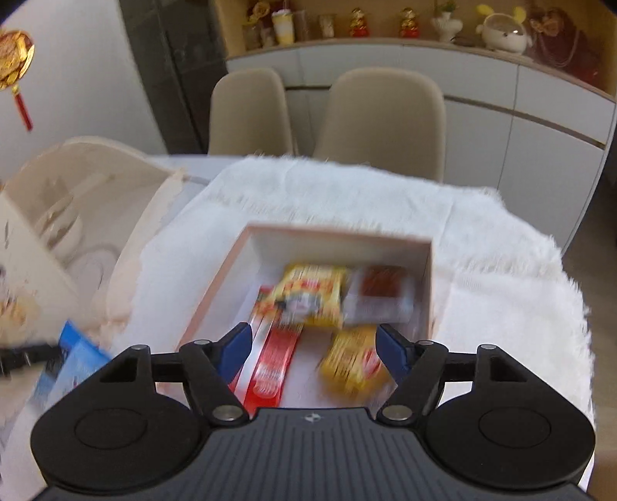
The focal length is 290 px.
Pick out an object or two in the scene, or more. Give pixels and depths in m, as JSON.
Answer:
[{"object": "white furry cloth", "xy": [481, 270], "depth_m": 0.324}, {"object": "smaller yellow pack", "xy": [352, 364], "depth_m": 0.243}, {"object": "pink-rimmed open box", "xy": [339, 235], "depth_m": 0.325}, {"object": "red-and-white packet", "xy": [273, 365], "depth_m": 0.267}, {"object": "yellow snack pack", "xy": [312, 297], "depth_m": 0.287}]

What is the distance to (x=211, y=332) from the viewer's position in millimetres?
283

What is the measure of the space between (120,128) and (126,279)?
1.576m

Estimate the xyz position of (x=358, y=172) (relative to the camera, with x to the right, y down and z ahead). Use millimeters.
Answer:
(81, -163, 497)

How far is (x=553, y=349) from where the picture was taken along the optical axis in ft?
0.767

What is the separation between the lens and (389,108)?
0.749 metres

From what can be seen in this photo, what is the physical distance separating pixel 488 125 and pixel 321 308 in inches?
39.52

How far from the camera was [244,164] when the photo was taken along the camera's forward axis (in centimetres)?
57.7

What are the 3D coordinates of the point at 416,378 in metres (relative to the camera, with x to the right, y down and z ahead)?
(0.028, 0.032, 0.071)

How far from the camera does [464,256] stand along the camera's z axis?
0.342 metres

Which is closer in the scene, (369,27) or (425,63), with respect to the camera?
(425,63)

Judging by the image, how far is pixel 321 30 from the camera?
100.3 centimetres

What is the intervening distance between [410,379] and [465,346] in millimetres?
243

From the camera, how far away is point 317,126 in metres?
1.186

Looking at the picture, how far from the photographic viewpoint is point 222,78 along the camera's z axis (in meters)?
1.069

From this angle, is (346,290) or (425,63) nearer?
(346,290)

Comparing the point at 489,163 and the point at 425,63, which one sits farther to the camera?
the point at 489,163

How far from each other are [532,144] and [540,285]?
2.771 ft
